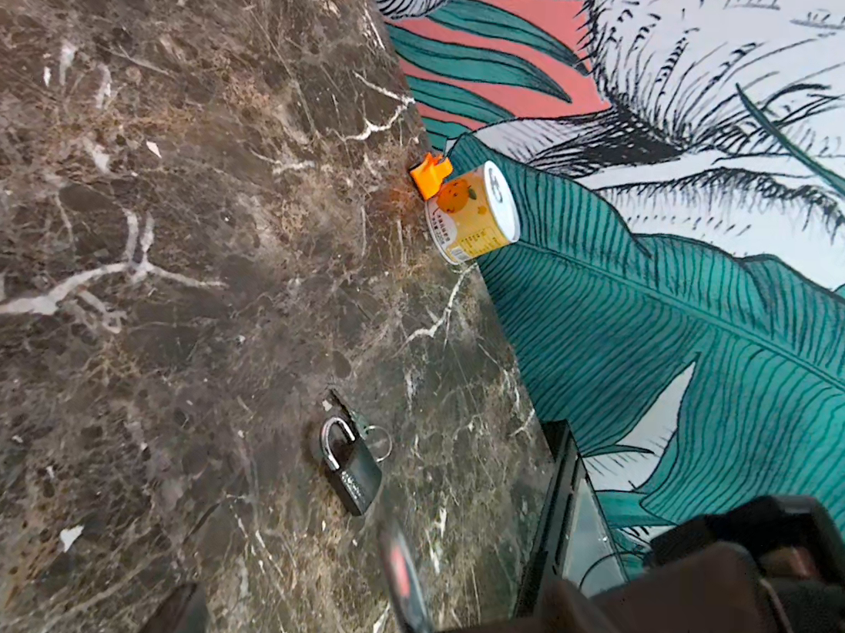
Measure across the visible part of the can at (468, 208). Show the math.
Real span: about 7.1 cm
Edge pixels: (455, 177), (487, 252)
Span in the image = sqrt((487 - 455)^2 + (252 - 177)^2) = 82 px
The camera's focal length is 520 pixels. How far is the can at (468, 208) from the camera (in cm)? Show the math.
Distance from the camera = focal length * real span / span in the image = 520 * 7.1 / 82 = 45.0 cm
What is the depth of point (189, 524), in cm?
21.4
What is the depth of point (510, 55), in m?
0.573
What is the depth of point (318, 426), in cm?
29.4
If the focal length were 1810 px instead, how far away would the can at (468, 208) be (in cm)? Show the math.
Distance from the camera = focal length * real span / span in the image = 1810 * 7.1 / 82 = 156.7 cm
